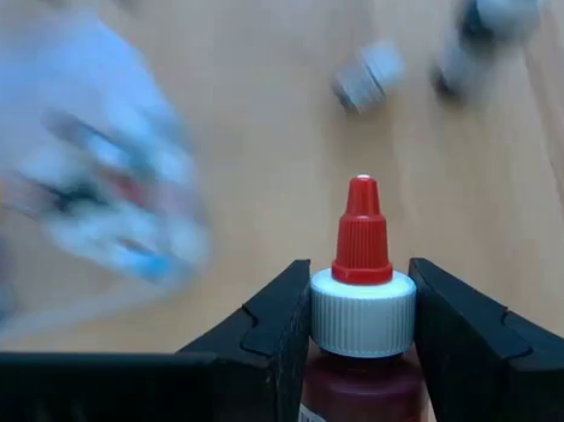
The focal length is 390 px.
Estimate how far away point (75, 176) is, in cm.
25.0
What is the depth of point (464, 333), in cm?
6.7
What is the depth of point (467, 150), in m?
0.246
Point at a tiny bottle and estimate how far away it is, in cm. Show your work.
Pixel: (363, 381)
Edge pixels: (312, 298), (415, 298)
Apparent size = 415 - 312 = 103 px
Physical size ≈ 2.4 cm
Depth = focal length * physical size / apparent size = 390 * 2.4 / 103 = 9.1 cm
